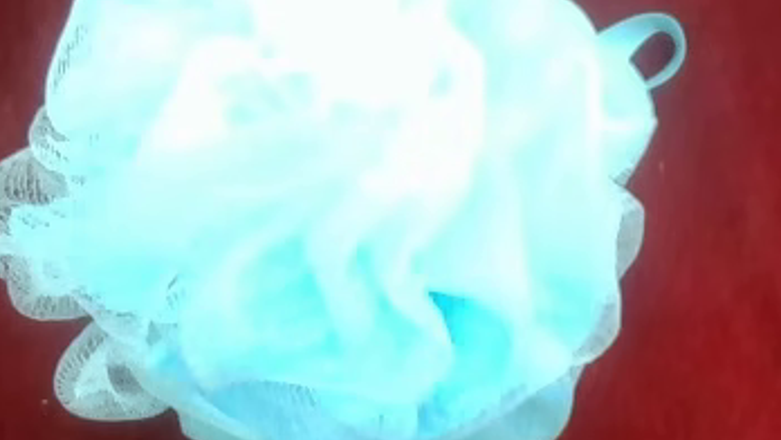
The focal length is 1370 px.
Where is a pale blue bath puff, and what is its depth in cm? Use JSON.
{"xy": [333, 180], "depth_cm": 26.8}
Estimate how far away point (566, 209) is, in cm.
29.3
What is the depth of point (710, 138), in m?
0.378
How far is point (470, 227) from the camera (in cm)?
27.9
